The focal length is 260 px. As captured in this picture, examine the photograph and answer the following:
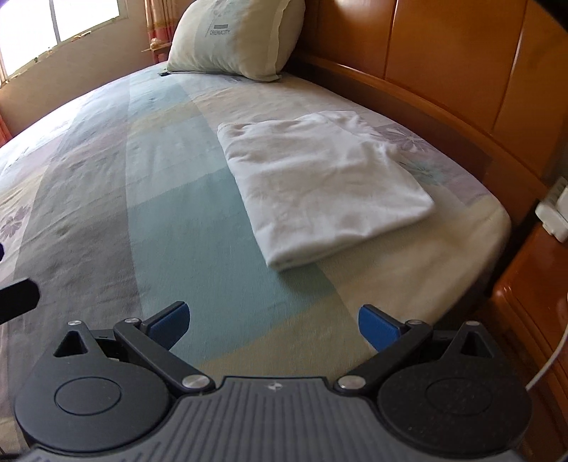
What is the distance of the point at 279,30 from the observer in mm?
510

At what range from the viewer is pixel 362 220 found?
254mm

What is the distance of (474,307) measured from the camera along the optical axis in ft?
0.860

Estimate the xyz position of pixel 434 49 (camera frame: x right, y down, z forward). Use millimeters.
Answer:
(279, -337, 302)

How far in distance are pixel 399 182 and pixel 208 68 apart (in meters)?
0.766

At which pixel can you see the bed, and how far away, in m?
(160,178), 0.360 m

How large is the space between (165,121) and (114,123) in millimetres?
197

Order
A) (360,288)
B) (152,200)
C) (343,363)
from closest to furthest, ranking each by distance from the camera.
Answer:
(343,363)
(360,288)
(152,200)

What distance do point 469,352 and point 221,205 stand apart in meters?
0.288

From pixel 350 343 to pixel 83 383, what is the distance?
19.7 centimetres

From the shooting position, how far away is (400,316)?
0.210 meters

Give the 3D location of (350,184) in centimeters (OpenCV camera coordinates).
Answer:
(8.4, -6.4, 28.3)

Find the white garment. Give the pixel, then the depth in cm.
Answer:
[320, 185], 28.3 cm

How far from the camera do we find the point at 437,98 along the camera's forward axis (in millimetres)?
348

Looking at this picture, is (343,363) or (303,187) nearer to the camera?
(343,363)

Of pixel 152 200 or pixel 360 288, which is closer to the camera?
pixel 360 288

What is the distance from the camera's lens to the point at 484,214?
278 mm

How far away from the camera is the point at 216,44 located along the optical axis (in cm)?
61.0

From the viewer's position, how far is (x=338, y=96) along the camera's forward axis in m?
0.539
